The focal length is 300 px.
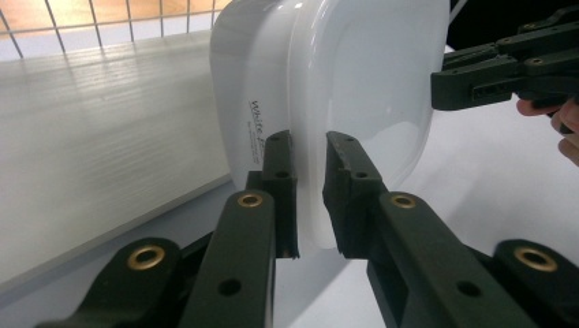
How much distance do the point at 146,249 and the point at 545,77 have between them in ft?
0.64

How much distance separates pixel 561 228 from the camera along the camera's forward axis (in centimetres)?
28.2

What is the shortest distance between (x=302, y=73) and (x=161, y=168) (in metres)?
0.12

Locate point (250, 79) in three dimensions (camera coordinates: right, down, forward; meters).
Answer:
(-0.017, -0.037, 0.132)

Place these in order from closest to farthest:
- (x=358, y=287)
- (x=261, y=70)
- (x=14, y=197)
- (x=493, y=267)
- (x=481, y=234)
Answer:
(x=493, y=267) → (x=261, y=70) → (x=14, y=197) → (x=358, y=287) → (x=481, y=234)

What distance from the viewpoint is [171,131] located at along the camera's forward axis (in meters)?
0.20

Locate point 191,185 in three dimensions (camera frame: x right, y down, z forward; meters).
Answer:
(-0.060, 0.013, 0.183)

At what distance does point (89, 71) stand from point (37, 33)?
57mm

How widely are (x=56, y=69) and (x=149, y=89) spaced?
63 mm

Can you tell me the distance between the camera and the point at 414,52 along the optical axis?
6.46 inches

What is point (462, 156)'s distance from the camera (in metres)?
0.31

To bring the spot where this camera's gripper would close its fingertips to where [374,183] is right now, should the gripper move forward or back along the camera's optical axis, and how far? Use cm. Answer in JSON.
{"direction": "back", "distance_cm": 3.2}

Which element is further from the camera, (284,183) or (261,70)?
(261,70)

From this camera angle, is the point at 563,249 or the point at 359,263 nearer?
the point at 359,263

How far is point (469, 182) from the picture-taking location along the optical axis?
0.28 m

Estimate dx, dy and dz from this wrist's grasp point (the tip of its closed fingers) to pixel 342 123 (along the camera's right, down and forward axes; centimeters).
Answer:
(1.6, -2.2, 3.7)

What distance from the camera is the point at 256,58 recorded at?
12.4 cm

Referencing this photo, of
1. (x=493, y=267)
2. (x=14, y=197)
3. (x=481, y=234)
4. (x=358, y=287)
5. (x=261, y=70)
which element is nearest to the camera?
(x=493, y=267)

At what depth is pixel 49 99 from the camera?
0.19 meters

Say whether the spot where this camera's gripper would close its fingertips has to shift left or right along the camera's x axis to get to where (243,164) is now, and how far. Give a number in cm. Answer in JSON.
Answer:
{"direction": "left", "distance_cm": 3.6}

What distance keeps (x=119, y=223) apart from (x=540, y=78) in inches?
9.18

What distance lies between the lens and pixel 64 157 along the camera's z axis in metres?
0.17

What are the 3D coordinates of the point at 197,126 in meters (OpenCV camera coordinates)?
(-0.066, -0.027, 0.212)

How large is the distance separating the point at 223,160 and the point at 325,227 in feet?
0.32

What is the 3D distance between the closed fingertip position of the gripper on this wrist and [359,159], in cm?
2.5

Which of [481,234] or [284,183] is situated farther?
[481,234]

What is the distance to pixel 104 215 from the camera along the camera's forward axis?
6.22 inches
